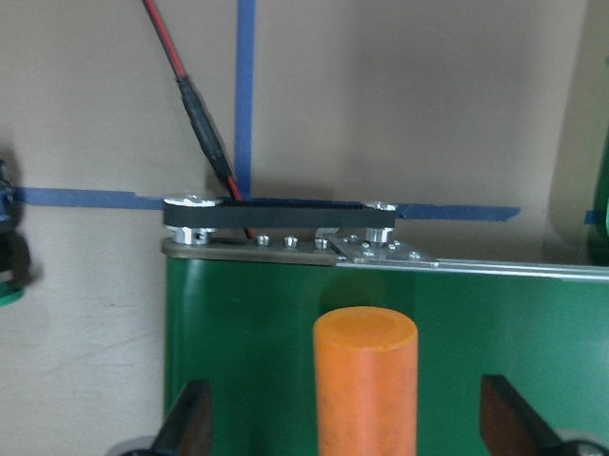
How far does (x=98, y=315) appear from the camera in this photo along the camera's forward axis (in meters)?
0.27

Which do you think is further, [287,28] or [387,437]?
[287,28]

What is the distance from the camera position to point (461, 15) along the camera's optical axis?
27.0 cm

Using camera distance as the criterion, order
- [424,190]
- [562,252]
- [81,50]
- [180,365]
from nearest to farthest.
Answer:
[180,365], [81,50], [424,190], [562,252]

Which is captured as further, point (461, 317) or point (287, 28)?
point (287, 28)

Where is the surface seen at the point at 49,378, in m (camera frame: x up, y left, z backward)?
(-0.093, 0.161, -0.274)

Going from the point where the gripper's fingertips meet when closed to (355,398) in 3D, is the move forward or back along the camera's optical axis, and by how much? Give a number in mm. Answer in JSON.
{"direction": "forward", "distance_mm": 21}

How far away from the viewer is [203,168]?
0.26m

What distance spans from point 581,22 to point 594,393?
231mm

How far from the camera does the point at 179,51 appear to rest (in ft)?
0.82

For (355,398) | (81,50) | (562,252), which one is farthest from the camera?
(562,252)

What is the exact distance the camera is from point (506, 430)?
0.12m

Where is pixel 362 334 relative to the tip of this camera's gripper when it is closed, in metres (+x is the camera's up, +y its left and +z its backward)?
(0.013, -0.011, -0.026)

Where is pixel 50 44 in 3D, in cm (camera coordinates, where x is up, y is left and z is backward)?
(10.1, 13.9, -23.9)

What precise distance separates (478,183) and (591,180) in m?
0.09

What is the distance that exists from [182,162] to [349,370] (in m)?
0.16

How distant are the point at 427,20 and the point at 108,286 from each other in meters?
0.25

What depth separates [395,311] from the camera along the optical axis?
0.683 feet

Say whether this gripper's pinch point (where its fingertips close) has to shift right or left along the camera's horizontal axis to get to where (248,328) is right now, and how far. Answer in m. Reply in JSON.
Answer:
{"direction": "left", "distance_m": 0.040}

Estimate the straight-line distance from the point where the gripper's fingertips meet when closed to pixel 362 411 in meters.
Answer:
0.03

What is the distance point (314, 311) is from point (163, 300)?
0.367 ft

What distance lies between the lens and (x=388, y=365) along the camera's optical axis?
0.18m

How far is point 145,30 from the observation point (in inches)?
9.63

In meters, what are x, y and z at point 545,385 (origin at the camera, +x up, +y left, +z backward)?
(-0.087, -0.133, -0.245)

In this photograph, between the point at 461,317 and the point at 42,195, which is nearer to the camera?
the point at 461,317

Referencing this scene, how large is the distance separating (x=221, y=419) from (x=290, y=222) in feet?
0.34

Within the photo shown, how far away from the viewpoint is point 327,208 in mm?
225
